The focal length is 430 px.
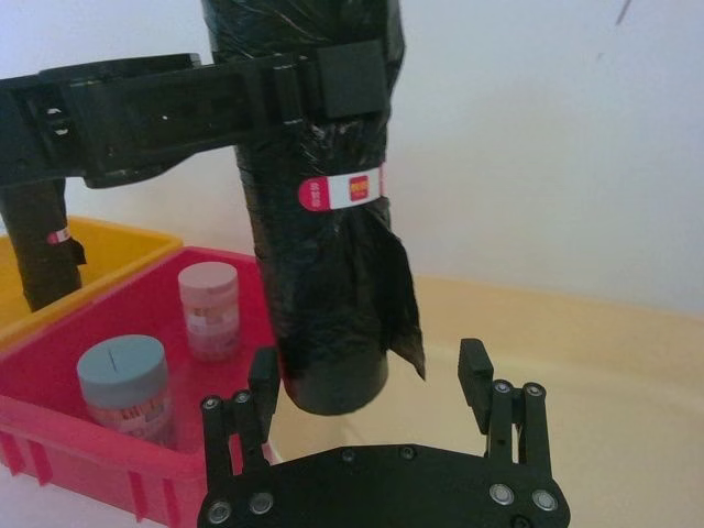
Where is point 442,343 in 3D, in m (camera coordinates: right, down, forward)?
(0.090, 0.079, 0.432)

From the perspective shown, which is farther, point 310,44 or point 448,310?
point 448,310

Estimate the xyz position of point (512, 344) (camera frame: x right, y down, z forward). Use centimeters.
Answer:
(15.4, 7.8, 41.8)

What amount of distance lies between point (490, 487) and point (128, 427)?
0.24 meters

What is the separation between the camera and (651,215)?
39.0 cm

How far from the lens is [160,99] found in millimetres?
109

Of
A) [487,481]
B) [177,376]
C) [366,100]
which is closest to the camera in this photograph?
[487,481]

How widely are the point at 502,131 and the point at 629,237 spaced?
0.16 metres

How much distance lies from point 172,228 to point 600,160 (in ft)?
1.57

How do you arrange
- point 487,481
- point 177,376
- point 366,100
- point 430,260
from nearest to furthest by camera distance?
point 487,481 → point 366,100 → point 177,376 → point 430,260

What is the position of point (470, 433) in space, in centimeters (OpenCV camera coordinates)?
(9.3, 13.4, 34.1)

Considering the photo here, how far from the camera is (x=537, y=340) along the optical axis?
41.2 cm

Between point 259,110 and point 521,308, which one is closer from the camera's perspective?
point 259,110

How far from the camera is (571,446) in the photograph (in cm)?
33.4

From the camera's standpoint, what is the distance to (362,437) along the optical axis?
334 mm

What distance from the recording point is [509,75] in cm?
37.5

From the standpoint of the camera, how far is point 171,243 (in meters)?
0.47

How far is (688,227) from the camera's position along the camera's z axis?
0.39m

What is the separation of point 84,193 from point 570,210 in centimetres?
57.8

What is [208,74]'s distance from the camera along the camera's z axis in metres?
0.11

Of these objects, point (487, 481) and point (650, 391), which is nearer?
point (487, 481)

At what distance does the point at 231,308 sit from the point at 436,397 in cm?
19.5

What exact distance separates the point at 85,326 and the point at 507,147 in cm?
39.4
